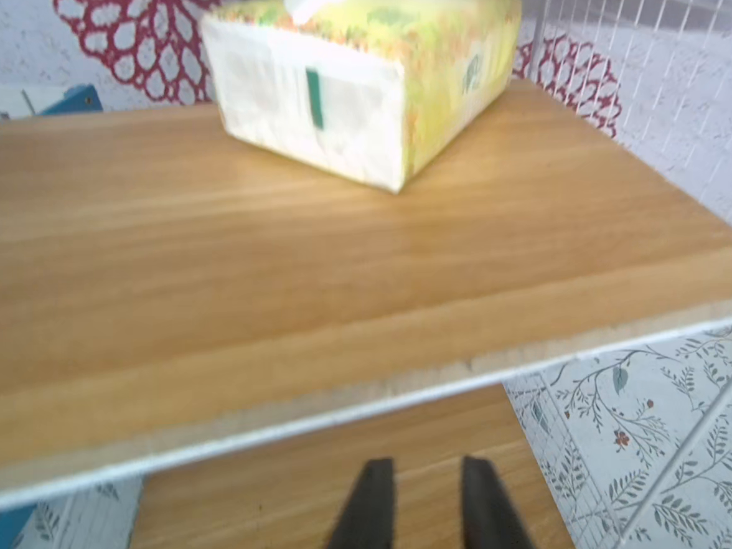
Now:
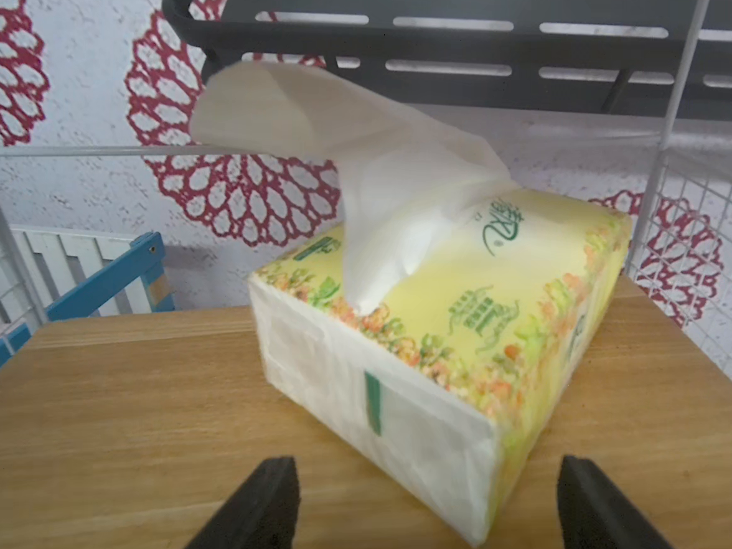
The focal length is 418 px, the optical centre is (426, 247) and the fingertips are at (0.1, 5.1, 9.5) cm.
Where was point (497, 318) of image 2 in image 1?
[403, 19]
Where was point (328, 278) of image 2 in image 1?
[270, 9]
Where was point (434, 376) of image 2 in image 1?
[356, 47]
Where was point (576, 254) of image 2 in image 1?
[471, 6]
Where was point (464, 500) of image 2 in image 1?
[385, 153]
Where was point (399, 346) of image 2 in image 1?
[329, 35]
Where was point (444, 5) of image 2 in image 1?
out of view
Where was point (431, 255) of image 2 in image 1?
out of view
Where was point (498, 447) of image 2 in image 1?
[404, 88]
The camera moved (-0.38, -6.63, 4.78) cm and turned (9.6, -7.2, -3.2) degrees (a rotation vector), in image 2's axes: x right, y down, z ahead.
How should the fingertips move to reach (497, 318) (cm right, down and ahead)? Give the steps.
In image 1: (403, 19)
Lens distortion: small, but non-square pixels can throw off triangulation
Depth ~ 11.7 cm
Right of the camera ~ 2.0 cm
Down from the camera ~ 1.8 cm
Offset = (right, down, depth) - fingertips = (2.0, 1.8, 11.7) - (0.1, 5.1, 9.5) = (1.9, -3.3, 2.2) cm
Between the fingers? no
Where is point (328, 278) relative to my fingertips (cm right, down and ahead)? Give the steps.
In image 1: (270, 9)
Lens distortion: small, but non-square pixels can throw off triangulation
Depth ~ 13.5 cm
Right of the camera = (x - centre x) * depth / focal length = (328 - 426) * 13.5 / 418 = -3.2 cm
Down from the camera = (y - centre y) * depth / focal length = (278 - 247) * 13.5 / 418 = 1.0 cm
Offset = (right, down, depth) - fingertips = (-3.2, 1.0, 13.5) - (0.1, 5.1, 9.5) = (-3.3, -4.1, 4.0) cm
Between the fingers? no
